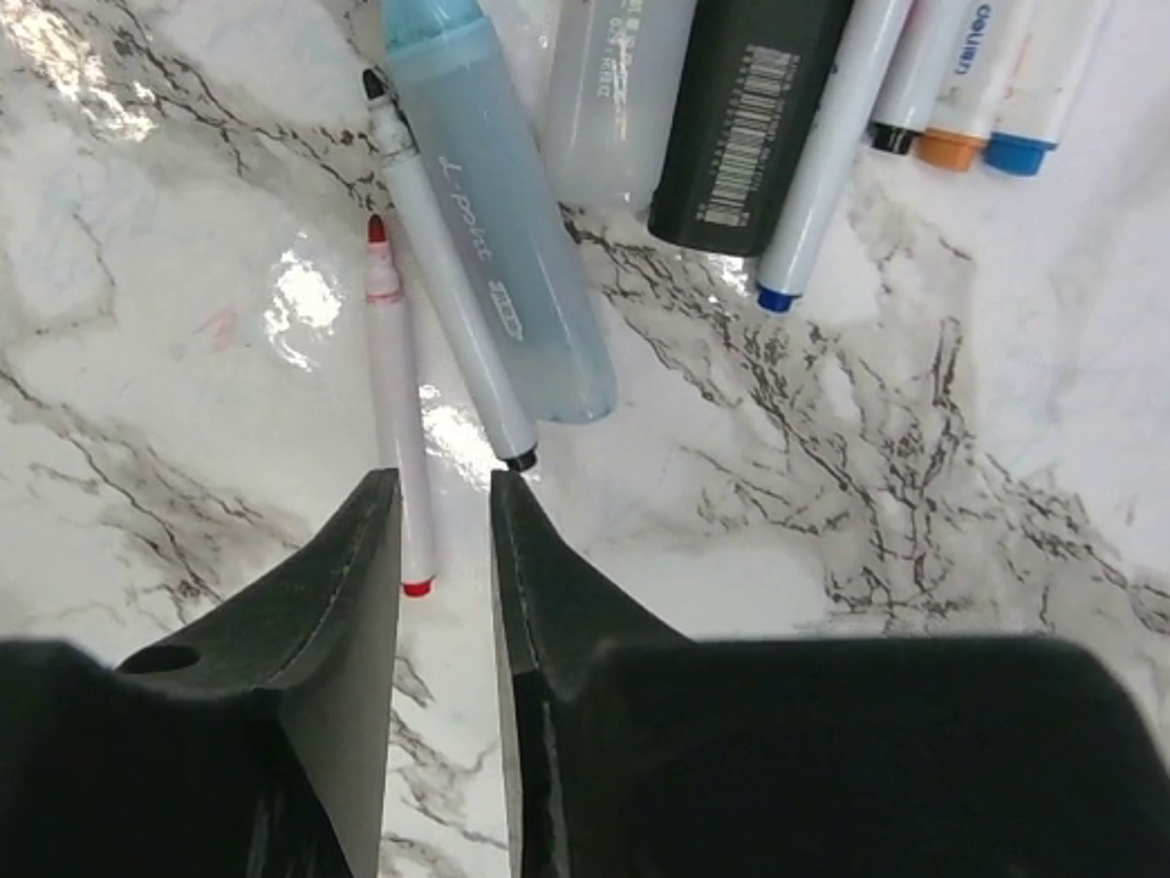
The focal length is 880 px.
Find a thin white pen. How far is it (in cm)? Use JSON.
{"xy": [388, 314], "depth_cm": 18.4}
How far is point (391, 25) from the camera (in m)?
0.154
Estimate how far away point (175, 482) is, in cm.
20.1
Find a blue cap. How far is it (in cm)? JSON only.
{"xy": [1009, 155], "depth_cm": 16.7}
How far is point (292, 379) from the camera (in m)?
0.192
